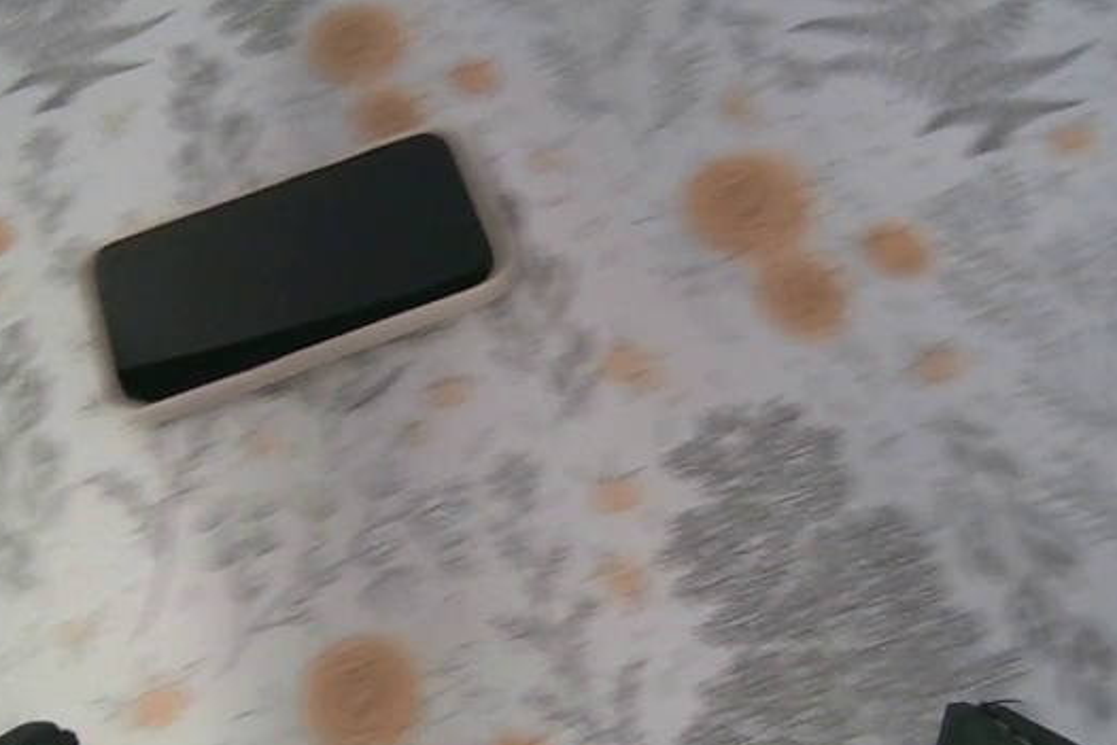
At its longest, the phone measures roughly 149 millimeters.
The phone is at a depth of 328 millimeters.
